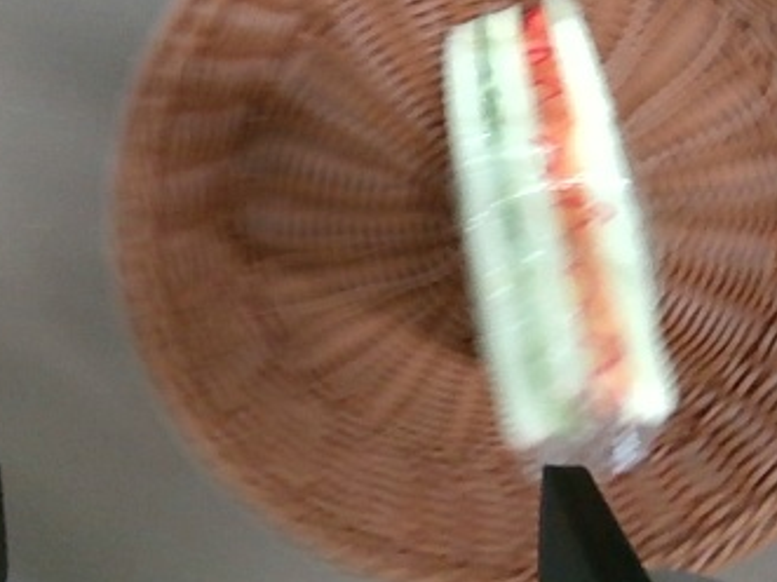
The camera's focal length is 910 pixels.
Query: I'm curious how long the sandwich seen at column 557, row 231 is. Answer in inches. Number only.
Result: 6.0
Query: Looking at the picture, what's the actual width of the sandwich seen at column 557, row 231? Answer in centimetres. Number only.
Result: 5.4
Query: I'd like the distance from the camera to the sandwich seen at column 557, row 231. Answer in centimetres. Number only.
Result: 26.7
